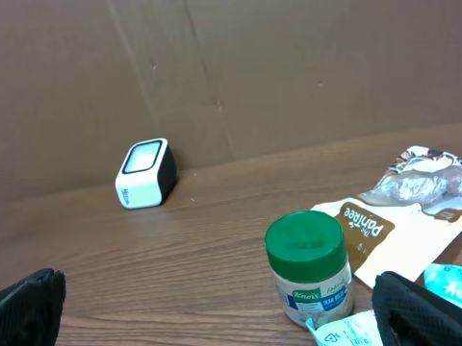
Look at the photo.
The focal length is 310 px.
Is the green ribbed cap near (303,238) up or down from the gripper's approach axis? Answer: down
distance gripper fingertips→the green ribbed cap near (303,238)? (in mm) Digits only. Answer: 174
